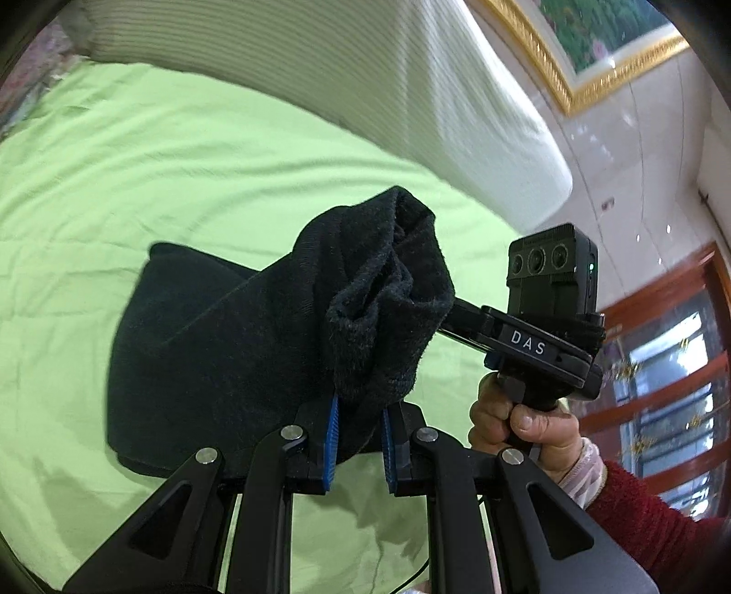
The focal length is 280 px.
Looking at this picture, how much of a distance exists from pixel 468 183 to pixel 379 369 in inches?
27.87

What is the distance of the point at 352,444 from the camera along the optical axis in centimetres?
11.2

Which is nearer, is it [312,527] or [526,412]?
[526,412]

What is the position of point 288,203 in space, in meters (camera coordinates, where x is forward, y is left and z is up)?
(0.332, 0.091, 0.128)

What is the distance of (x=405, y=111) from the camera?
17.09 inches

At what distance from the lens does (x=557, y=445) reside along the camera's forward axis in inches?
5.52

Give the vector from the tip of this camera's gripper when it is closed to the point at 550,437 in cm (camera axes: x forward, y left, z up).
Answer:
(0.8, -12.5, -5.3)

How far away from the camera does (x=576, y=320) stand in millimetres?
123

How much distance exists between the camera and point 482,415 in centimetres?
17.2

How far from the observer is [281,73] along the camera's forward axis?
31.4 centimetres

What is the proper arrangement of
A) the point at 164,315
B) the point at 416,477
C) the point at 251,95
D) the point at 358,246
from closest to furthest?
the point at 416,477
the point at 358,246
the point at 164,315
the point at 251,95

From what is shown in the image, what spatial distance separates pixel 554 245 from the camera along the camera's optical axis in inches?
5.75

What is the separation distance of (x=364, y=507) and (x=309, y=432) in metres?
0.252

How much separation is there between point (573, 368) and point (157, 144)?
17.52 inches

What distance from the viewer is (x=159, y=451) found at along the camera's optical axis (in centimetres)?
15.3

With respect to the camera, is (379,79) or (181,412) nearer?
(181,412)

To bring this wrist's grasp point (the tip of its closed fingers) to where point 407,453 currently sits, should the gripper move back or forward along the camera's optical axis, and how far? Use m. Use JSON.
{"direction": "back", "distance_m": 0.059}

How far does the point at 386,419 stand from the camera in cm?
8.9

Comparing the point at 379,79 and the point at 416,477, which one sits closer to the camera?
the point at 416,477

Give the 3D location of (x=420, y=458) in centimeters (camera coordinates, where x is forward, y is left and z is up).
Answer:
(7.0, -1.7, -4.4)

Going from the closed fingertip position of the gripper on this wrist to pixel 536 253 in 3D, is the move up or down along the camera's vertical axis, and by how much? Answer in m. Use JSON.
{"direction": "up", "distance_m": 0.070}

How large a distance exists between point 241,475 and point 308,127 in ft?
1.518

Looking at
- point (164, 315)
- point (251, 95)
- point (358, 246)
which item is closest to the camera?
point (358, 246)

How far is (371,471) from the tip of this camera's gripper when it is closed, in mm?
210

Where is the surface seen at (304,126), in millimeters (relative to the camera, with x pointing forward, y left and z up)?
(376, 88, 281)

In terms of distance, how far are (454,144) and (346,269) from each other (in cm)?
58.7

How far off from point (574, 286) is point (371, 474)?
271 mm
